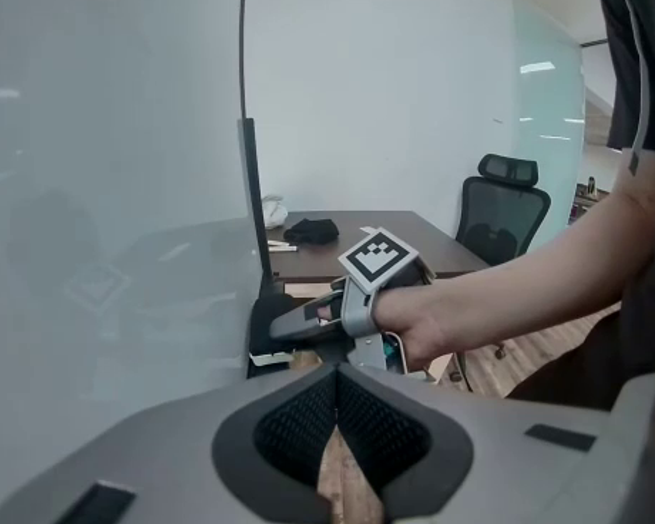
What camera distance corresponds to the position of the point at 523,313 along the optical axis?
14.8cm

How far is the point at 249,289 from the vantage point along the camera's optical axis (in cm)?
32.2

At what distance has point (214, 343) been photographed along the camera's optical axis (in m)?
0.165

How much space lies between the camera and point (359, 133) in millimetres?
1116

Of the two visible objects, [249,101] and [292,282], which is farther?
[249,101]

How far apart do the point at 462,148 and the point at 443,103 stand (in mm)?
311

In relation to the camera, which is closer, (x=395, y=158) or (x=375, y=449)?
(x=375, y=449)

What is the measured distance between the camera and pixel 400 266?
0.197 meters

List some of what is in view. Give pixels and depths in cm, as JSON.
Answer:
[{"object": "eraser", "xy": [265, 326], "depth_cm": 26.3}]

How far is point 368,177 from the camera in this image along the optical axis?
1.235m

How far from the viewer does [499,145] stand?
1115 mm

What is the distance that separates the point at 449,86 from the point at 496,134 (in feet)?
1.520

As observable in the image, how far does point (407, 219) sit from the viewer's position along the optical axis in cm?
112.9

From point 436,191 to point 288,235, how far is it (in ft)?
3.385

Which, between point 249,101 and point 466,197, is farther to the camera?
point 466,197

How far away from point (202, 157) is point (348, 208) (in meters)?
1.199

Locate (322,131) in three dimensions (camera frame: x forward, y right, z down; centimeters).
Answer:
(111.1, -3.0, -74.5)

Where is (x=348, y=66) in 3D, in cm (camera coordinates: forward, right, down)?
(93.9, 11.1, -109.0)
